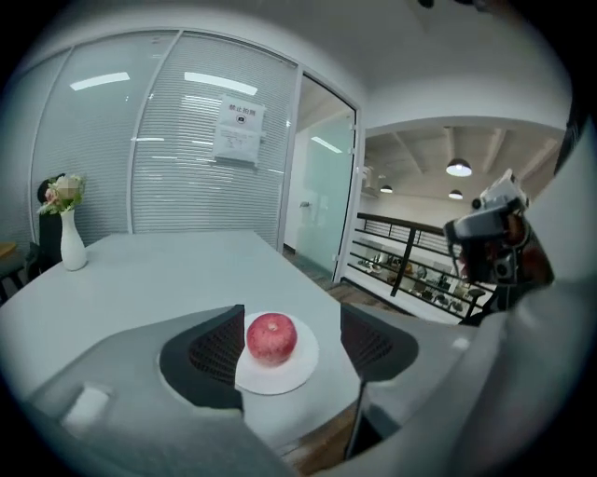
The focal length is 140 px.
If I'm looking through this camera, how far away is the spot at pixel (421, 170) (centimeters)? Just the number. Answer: 407.1
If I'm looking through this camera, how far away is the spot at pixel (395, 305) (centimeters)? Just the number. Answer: 128.7
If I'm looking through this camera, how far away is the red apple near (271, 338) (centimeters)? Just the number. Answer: 14.4
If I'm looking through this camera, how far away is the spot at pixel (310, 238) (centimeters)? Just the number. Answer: 233.5
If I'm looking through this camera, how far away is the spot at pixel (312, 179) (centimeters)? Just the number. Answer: 215.8
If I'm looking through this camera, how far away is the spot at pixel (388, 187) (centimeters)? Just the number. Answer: 503.4
